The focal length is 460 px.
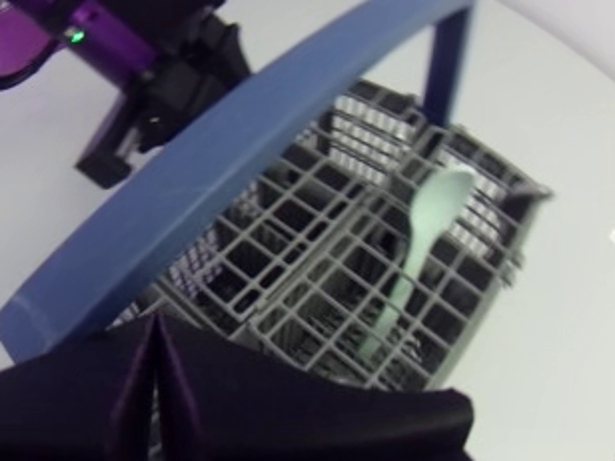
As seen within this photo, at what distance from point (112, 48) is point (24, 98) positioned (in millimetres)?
333

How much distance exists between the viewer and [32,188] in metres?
0.350

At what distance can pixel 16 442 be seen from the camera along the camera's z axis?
1.25 inches

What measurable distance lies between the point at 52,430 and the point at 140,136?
0.194 metres

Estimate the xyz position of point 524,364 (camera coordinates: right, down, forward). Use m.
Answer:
(0.160, 0.092, 0.288)

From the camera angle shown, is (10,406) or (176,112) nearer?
(10,406)

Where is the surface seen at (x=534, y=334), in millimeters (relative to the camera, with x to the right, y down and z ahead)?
(173, 75, 301)

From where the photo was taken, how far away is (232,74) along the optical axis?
9.56 inches

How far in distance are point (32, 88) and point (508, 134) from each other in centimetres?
52.2

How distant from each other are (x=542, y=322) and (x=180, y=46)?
1.006 feet

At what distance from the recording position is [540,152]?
40.6 cm

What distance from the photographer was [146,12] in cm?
18.0

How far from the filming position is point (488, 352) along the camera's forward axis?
0.293 m

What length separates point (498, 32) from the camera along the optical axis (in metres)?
0.531

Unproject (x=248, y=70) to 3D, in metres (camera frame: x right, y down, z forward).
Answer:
(-0.032, -0.094, 0.257)

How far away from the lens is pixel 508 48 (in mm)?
511

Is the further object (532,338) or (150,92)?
(532,338)

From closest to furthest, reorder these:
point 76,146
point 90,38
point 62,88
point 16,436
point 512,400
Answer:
point 16,436
point 90,38
point 512,400
point 76,146
point 62,88

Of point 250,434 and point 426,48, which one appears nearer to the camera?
point 250,434

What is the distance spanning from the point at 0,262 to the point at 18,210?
54mm

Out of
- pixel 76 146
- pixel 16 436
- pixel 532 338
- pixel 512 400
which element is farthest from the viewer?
pixel 76 146

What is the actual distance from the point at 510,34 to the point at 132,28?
52.8 centimetres

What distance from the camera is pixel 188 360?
71mm
